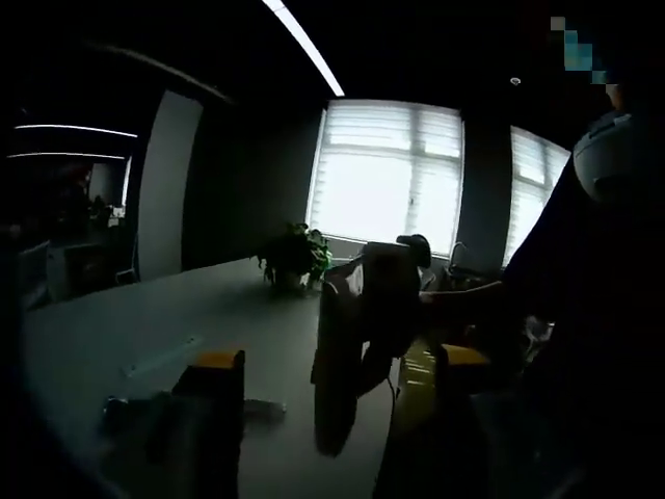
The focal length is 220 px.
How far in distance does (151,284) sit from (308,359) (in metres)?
0.855

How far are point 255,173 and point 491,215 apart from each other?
119.40 inches

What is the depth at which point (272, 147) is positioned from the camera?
2.657 meters

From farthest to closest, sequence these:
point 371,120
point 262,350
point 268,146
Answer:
point 268,146 → point 371,120 → point 262,350

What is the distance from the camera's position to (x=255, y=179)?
9.001ft

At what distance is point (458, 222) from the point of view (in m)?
2.144

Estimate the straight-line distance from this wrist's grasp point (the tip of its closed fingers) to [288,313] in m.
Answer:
0.773

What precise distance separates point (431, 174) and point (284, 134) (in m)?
1.957

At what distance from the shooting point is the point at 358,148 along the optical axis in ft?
8.068

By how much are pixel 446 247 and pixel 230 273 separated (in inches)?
86.08

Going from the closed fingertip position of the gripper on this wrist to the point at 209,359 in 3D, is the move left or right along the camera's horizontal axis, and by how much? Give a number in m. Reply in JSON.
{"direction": "left", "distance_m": 0.062}

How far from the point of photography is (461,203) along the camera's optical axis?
2.106 metres

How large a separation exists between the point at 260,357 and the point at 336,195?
90.41 inches

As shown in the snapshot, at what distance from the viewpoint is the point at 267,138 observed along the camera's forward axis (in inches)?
104.46

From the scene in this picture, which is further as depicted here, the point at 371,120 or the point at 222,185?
the point at 222,185

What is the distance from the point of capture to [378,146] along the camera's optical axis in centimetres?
238.2

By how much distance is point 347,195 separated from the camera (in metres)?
2.578

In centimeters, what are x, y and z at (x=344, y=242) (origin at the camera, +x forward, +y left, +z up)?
(259.5, -8.9, 8.3)

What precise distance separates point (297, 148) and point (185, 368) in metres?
2.718

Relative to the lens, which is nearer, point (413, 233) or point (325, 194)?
point (413, 233)

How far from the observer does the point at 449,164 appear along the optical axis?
2.154 m

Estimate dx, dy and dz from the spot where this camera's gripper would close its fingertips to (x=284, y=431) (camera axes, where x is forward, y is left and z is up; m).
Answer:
(0.184, 0.100, -0.305)

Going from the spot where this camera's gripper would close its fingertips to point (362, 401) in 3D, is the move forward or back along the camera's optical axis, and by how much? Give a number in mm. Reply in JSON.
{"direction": "forward", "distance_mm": 301}

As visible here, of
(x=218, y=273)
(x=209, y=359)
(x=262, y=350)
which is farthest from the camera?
(x=218, y=273)

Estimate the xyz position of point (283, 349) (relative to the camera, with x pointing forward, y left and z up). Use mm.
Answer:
(597, 162, -300)

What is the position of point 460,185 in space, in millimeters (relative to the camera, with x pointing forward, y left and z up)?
(2106, -1392, 721)
